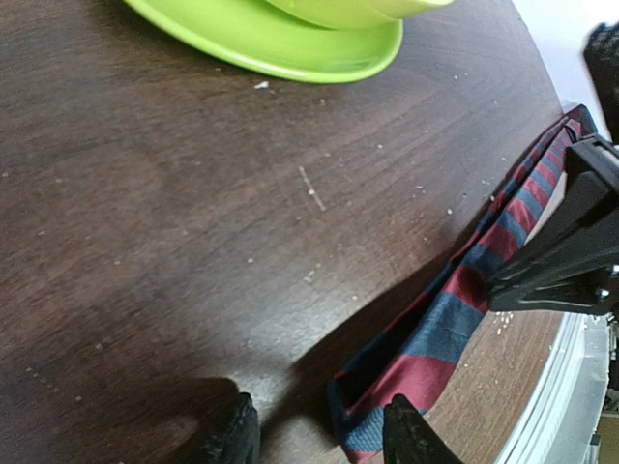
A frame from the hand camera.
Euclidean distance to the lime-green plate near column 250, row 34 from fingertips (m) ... 0.133
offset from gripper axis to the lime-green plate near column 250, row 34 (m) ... left by 0.027; up by 0.115
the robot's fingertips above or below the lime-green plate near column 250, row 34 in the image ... below
